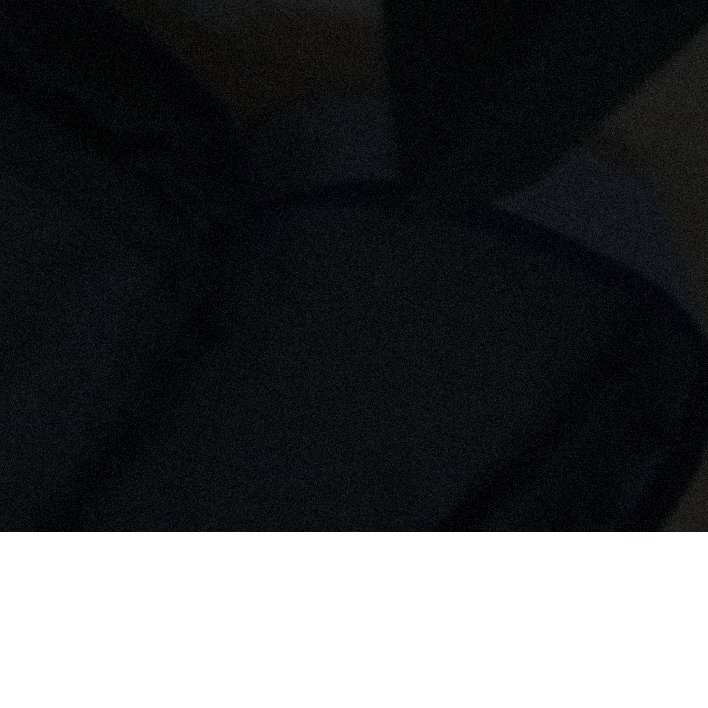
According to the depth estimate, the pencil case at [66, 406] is 20.6 centimeters from the camera.
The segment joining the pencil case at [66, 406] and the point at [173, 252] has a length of 4.0 centimeters.
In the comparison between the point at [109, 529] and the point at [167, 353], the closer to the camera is the point at [167, 353].
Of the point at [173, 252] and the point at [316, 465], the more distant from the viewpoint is the point at [316, 465].
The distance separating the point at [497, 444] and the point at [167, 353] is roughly 10.9 centimeters.
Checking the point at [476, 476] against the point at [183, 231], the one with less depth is the point at [183, 231].
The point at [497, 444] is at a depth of 28.3 centimeters.
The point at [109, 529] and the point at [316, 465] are 5.2 centimeters apart.
